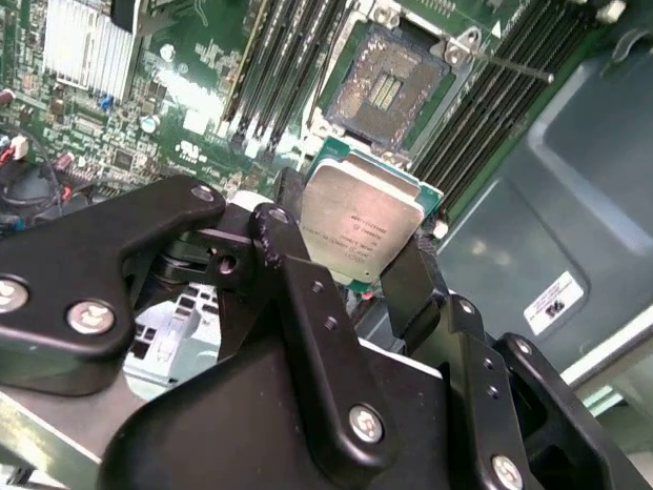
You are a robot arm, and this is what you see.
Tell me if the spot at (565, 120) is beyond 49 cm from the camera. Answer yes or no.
No.
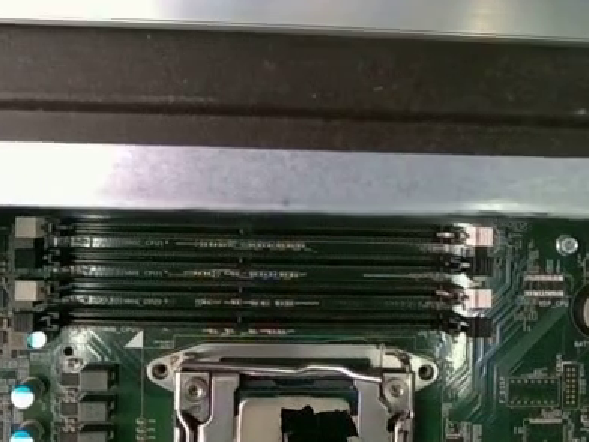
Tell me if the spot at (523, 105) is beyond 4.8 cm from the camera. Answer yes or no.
Yes.
